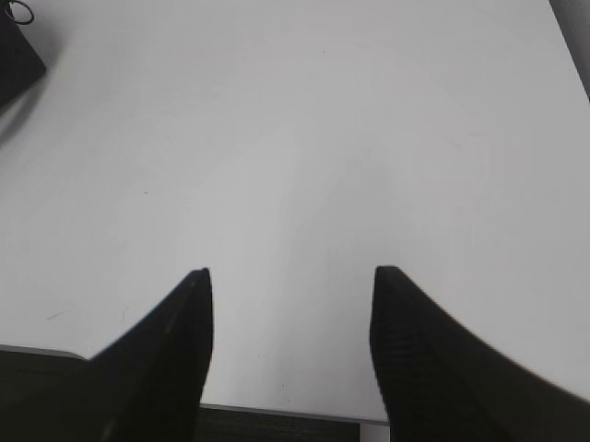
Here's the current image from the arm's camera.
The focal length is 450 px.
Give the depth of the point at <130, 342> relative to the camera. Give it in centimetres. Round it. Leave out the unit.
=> 8
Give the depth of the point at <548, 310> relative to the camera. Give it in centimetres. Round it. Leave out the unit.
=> 35
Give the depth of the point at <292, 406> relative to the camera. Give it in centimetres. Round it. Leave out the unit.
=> 31
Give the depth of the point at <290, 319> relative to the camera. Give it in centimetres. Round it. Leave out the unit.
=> 34
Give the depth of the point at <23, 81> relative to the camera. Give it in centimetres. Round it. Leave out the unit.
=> 47
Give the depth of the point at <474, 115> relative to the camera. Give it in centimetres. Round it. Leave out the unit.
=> 47
